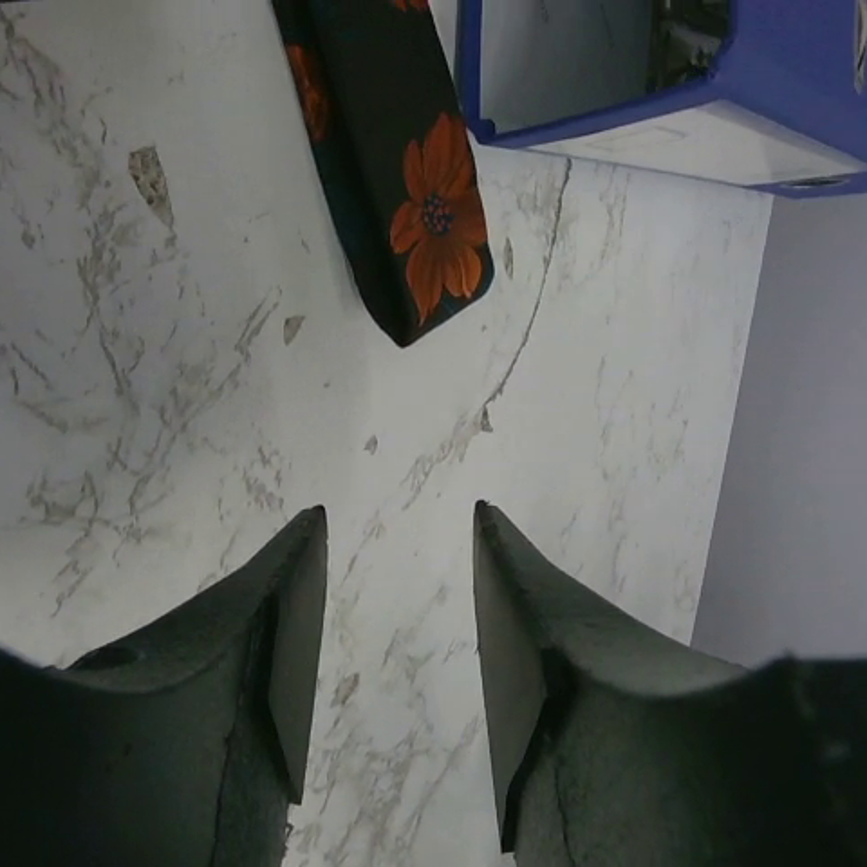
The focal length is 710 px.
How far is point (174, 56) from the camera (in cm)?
13.7
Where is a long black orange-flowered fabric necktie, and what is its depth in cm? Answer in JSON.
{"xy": [369, 67], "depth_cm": 15.2}
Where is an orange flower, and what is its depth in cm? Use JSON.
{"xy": [441, 226], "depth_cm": 17.1}
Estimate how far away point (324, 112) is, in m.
0.160
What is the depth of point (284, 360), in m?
0.176
